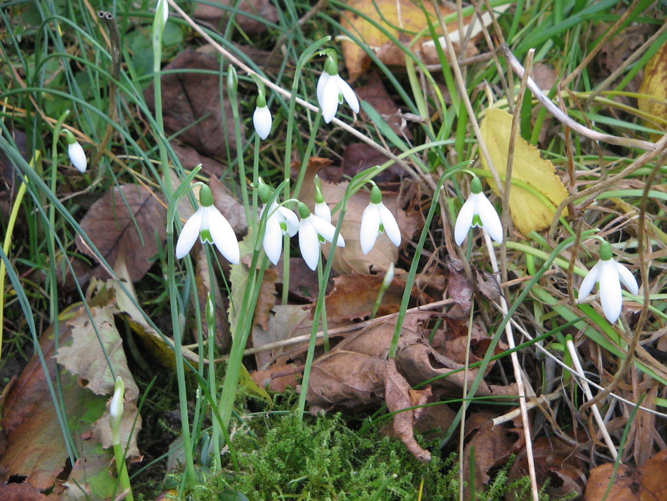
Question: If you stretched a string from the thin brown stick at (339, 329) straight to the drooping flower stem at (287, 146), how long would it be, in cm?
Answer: around 6.4 cm

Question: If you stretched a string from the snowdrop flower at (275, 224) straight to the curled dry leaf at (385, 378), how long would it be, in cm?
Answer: around 6.6 cm

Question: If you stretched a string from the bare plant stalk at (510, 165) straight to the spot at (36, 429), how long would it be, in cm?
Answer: around 17.0 cm

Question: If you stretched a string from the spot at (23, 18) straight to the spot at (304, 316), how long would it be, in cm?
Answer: around 17.4 cm

